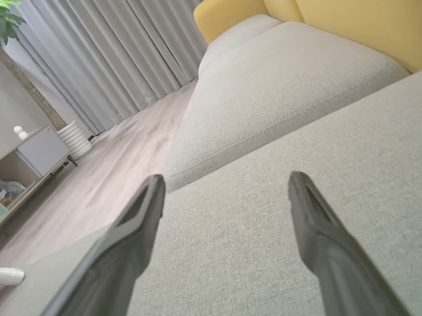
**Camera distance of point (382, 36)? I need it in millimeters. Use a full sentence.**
The distance between the lens and point (382, 36) is 627 millimeters.

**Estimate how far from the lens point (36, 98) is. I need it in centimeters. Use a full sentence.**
In camera coordinates, point (36, 98) has a depth of 322.6 centimeters.

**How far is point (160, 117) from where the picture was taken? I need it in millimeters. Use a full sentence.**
From the viewpoint of this photo, point (160, 117) is 2917 millimeters away.

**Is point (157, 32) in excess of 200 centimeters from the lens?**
Yes

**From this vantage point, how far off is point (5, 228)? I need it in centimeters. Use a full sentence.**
The depth of point (5, 228) is 257.0 centimeters.

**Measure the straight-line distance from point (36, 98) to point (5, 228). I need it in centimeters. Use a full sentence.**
Point (36, 98) and point (5, 228) are 137.3 centimeters apart.

